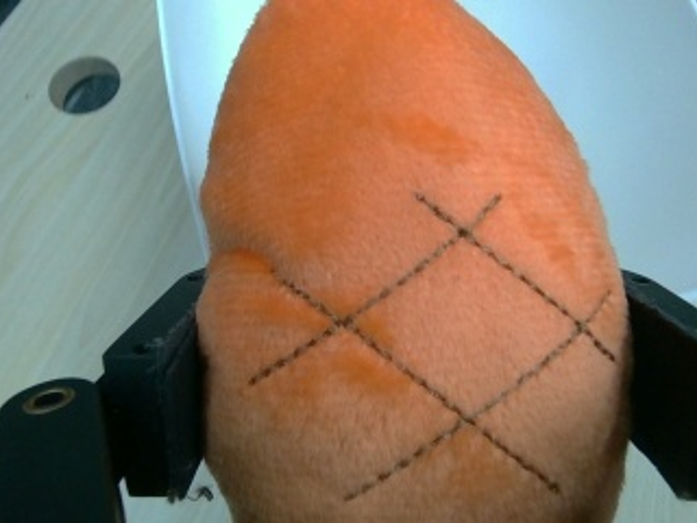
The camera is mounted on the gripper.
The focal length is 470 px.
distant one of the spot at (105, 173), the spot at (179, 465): spot at (105, 173)
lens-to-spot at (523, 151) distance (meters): 0.065
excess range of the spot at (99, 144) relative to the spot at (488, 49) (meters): 0.251
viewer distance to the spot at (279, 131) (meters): 0.066
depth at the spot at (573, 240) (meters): 0.066
